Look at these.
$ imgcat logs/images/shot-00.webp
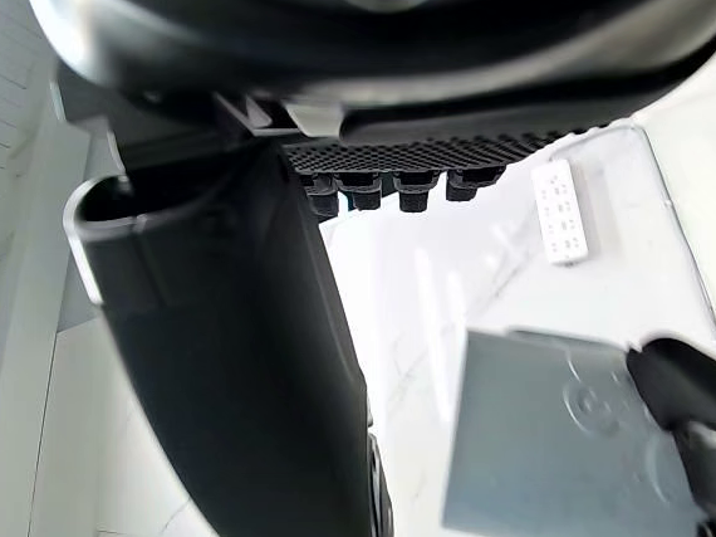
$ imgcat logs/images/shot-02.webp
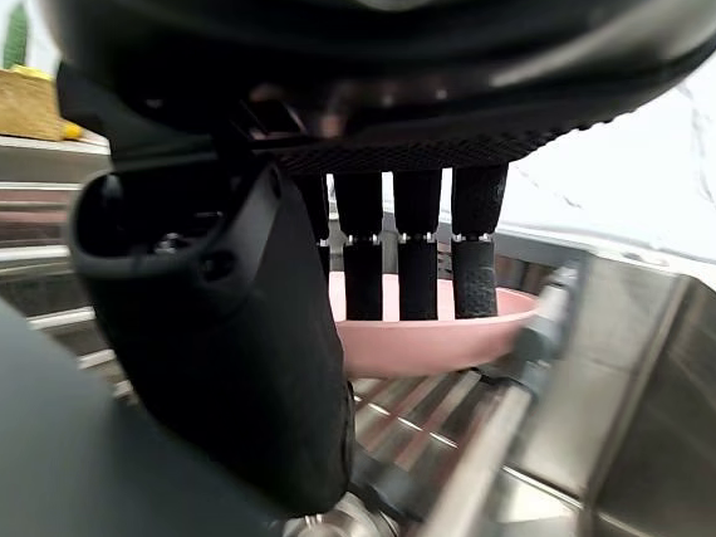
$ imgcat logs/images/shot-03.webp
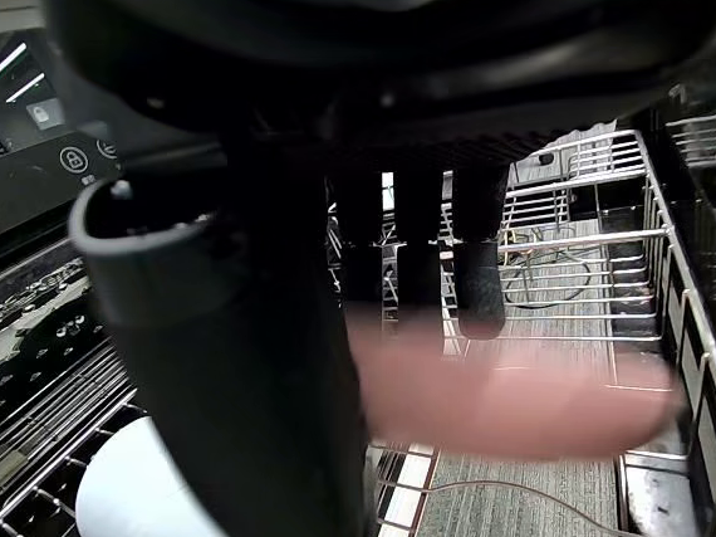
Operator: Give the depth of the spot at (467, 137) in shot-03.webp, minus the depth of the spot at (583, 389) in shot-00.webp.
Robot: -0.062 meters
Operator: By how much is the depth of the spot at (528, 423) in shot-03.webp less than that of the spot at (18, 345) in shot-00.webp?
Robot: 1.113 meters
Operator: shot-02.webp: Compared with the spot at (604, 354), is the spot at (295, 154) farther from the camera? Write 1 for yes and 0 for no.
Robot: 0
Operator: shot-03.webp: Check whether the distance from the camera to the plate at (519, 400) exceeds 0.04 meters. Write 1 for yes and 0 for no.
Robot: 1
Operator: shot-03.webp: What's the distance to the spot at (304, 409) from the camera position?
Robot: 0.065 meters
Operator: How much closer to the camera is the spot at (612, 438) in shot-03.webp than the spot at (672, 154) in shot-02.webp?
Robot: 0.272 meters
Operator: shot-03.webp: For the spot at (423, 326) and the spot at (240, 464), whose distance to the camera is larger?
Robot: The spot at (423, 326)
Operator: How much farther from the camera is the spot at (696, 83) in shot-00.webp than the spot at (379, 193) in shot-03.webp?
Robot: 0.567 meters
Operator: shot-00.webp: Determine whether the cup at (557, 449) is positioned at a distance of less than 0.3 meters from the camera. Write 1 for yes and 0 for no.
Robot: 1
